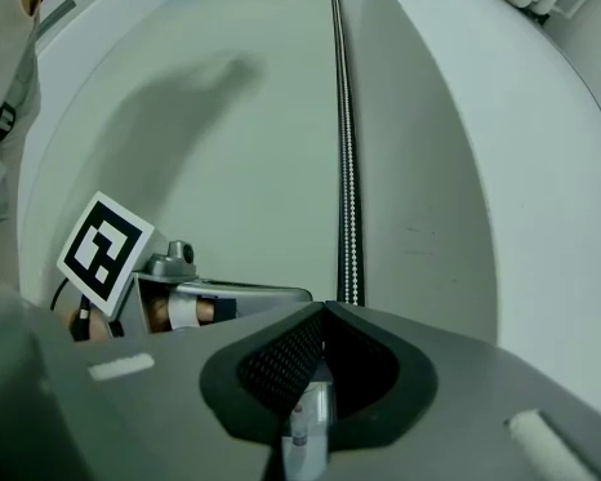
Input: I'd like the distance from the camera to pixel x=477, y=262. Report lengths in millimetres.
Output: 71 mm
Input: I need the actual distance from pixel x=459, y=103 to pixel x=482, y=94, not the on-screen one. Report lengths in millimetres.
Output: 17 mm
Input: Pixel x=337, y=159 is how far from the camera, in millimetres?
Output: 313 mm
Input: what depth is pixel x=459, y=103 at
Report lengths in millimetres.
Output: 67 mm
